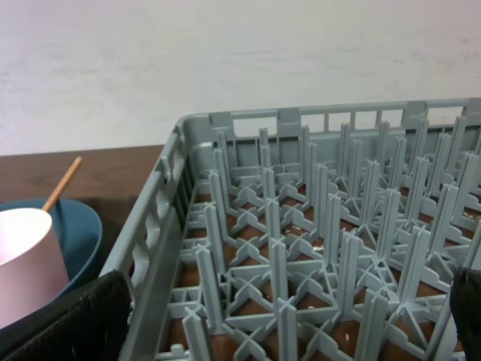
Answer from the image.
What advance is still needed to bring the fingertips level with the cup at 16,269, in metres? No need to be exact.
0.11 metres.
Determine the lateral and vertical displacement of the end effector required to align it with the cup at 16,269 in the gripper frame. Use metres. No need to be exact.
Left by 0.19 metres and down by 0.08 metres.
